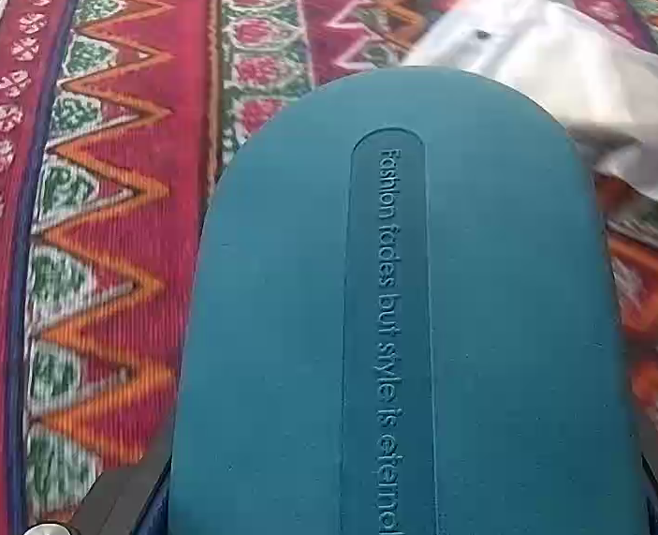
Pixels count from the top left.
How far is pixel column 530, row 474 from me, looking through this camera? Use mm. Roughly is fine. Just the number.

70

Find how much deeper pixel column 299, row 176 is than pixel column 493, row 366 in this image. Use mm. Roughly is fine. Just the number.

22

What's the camera's distance to pixel column 231, row 248? Use mm. Roughly is fine. Just the number.

97

Find the distance between pixel column 340, row 245 and the camera. Use mm. Roughly is fine. Just the number.

92

